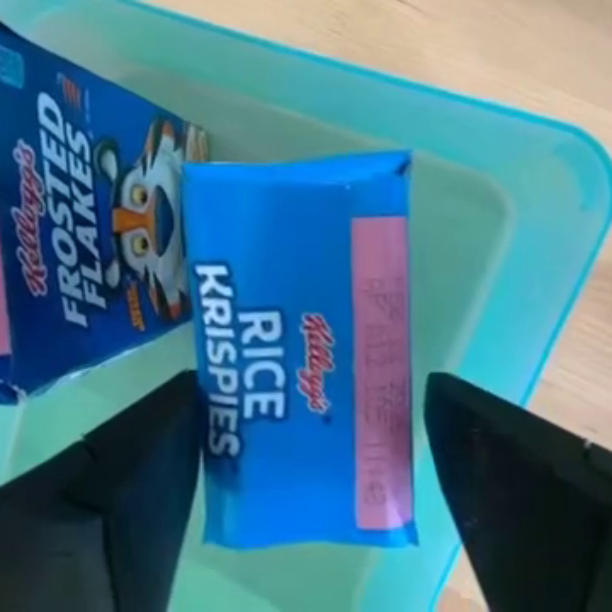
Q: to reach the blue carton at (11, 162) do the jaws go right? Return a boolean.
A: false
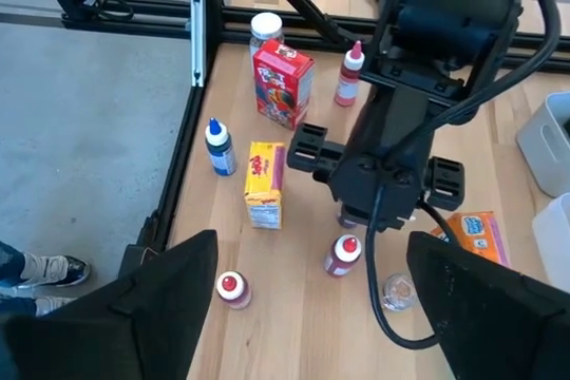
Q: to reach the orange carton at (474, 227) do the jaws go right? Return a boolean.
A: true
